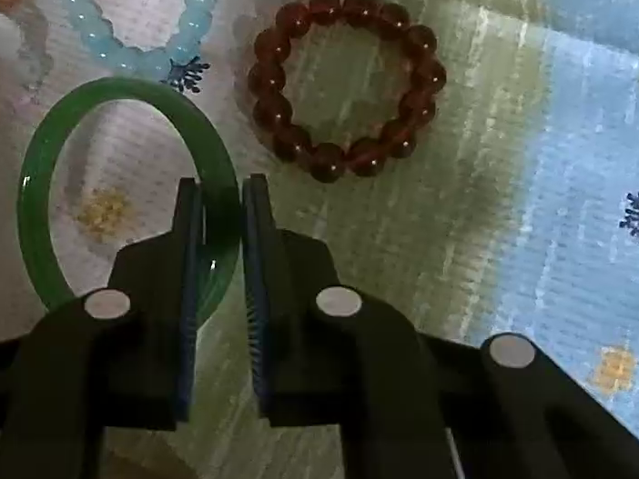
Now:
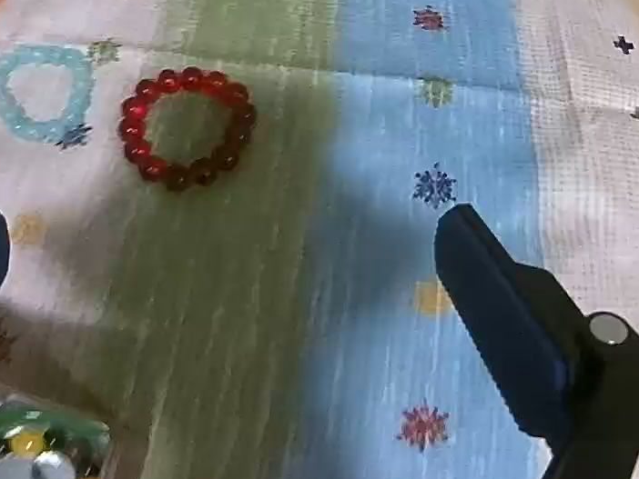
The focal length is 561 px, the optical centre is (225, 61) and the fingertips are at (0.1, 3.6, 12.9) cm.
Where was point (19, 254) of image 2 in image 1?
[94, 248]
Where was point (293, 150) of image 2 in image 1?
[485, 137]
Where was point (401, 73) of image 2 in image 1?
[625, 44]
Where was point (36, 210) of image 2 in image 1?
[120, 185]
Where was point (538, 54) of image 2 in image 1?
out of view
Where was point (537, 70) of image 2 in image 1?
out of view
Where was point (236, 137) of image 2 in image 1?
[416, 110]
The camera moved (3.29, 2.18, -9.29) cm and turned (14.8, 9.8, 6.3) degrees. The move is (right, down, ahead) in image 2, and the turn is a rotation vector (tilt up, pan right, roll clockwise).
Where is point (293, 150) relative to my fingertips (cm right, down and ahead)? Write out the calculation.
Match in image 1: (485, 137)
Lens distortion: too large to triangulate
Depth by eye ≈ 27.8 cm
Right of the camera = (x - centre x) × depth / focal length = (293 - 225) × 27.8 / 561 = 3.4 cm
Down from the camera = (y - centre y) × depth / focal length = (150 - 61) × 27.8 / 561 = 4.4 cm
From the fingertips = (right, down, depth) - fingertips = (3.4, 4.4, 27.8) - (0.1, 3.6, 12.9) = (3.3, 0.8, 14.9) cm
Between the fingers? no
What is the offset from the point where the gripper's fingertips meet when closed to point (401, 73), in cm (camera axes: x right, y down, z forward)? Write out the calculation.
Match in image 1: (625, 44)
Lens distortion: too large to triangulate
Depth by eye ≈ 30.5 cm
Right of the camera ≈ 10.0 cm
Down from the camera ≈ 0.6 cm
From the fingertips = (right, down, depth) - fingertips = (10.0, 0.6, 30.5) - (0.1, 3.6, 12.9) = (9.9, -3.0, 17.6) cm
Between the fingers? no
